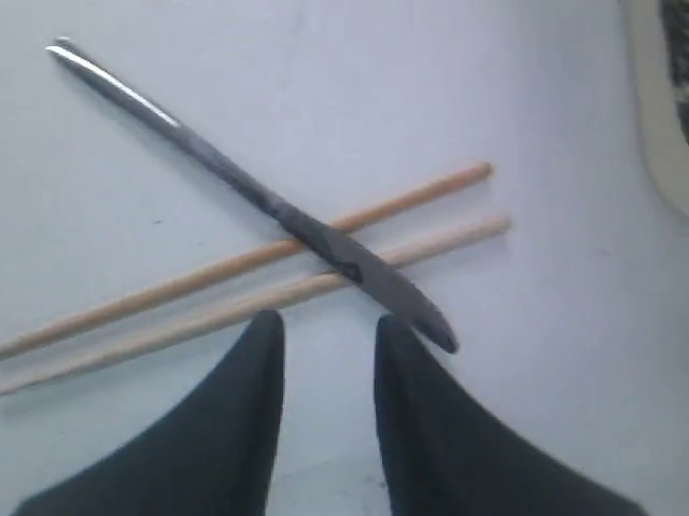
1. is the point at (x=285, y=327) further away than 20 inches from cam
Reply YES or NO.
NO
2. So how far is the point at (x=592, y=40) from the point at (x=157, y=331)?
10.0 inches
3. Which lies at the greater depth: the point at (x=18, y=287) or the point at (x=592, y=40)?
the point at (x=592, y=40)
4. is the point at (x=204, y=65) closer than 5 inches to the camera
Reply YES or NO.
NO
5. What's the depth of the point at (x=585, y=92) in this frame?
10.7 inches
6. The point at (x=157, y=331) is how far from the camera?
9.4 inches
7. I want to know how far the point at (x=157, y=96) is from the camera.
9.4 inches
